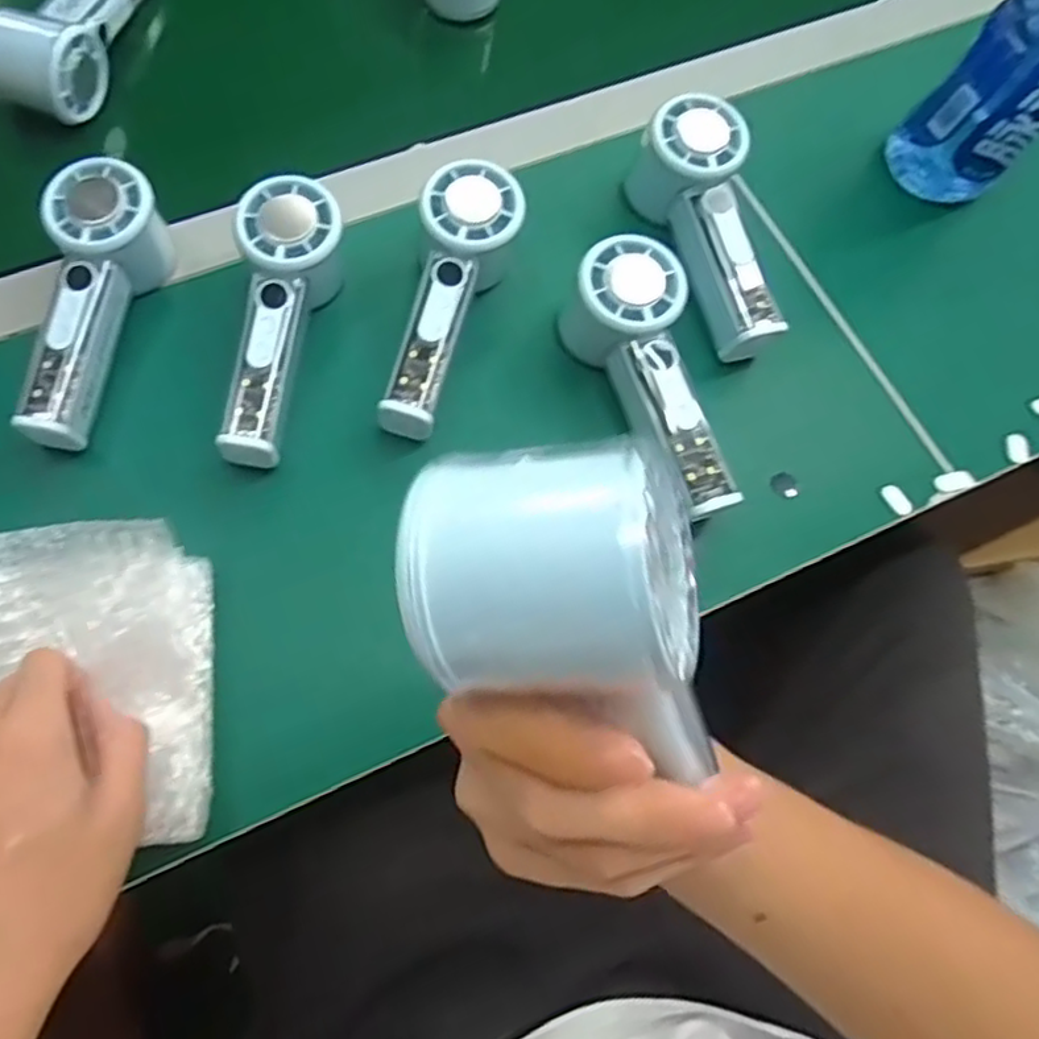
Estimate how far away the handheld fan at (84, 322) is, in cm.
43.4
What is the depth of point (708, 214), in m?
0.435
